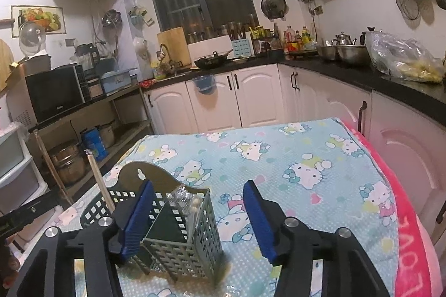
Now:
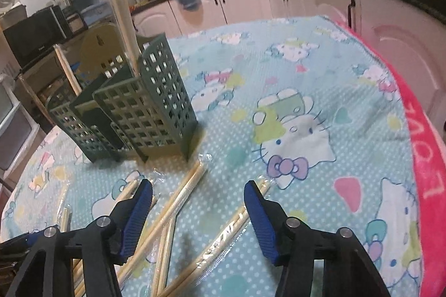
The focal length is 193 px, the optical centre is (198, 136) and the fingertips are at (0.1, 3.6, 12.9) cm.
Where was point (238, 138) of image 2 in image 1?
[259, 274]
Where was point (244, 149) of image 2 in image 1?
[263, 283]
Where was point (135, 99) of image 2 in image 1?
[183, 252]
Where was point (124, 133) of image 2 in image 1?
[162, 263]
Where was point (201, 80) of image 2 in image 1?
[225, 204]
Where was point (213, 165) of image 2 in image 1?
[238, 295]
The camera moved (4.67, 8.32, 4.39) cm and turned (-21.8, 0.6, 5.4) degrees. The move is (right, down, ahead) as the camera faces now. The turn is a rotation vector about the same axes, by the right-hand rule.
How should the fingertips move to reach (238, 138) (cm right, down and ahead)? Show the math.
Match in image 1: (259, 274)
Lens distortion: too large to triangulate
Depth ≈ 20.7 cm
Right of the camera = (x − centre x) × depth ÷ focal length = (238 − 198) × 20.7 ÷ 193 = 4.3 cm
Down from the camera = (y − centre y) × depth ÷ focal length = (138 − 136) × 20.7 ÷ 193 = 0.2 cm
Offset = (right, down, depth) − fingertips = (4.3, 0.2, 20.7) − (0.1, 3.6, 12.9) = (4.2, -3.4, 7.8) cm
Would closing now pinch that exact spot? no
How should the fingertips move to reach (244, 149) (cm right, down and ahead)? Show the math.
Match in image 1: (263, 283)
Lens distortion: too large to triangulate
Depth ≈ 19.5 cm
Right of the camera = (x − centre x) × depth ÷ focal length = (244 − 198) × 19.5 ÷ 193 = 4.6 cm
Down from the camera = (y − centre y) × depth ÷ focal length = (149 − 136) × 19.5 ÷ 193 = 1.3 cm
Offset = (right, down, depth) − fingertips = (4.6, 1.3, 19.5) − (0.1, 3.6, 12.9) = (4.5, -2.3, 6.6) cm
Would closing now pinch that exact spot? no
